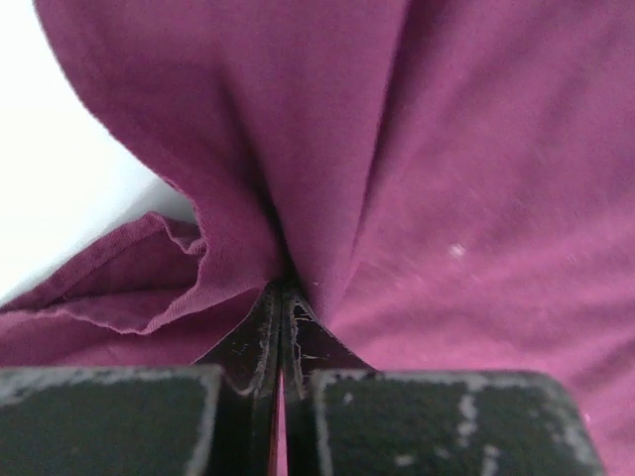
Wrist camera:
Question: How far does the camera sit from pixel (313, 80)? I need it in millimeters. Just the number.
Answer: 118

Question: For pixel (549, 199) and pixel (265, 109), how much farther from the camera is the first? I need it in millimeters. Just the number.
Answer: 21

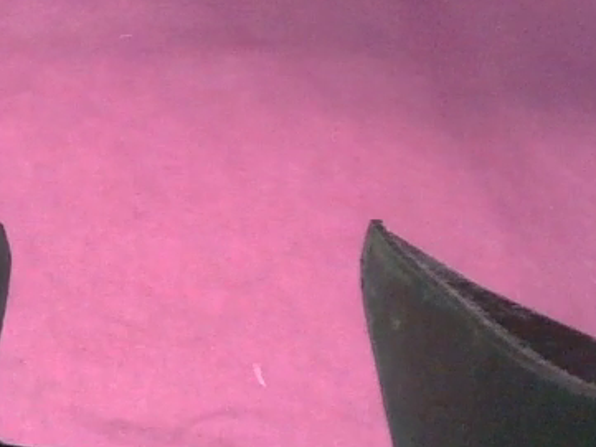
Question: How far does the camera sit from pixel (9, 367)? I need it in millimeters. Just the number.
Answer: 249

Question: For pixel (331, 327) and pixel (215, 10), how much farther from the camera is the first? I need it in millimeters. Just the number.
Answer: 35

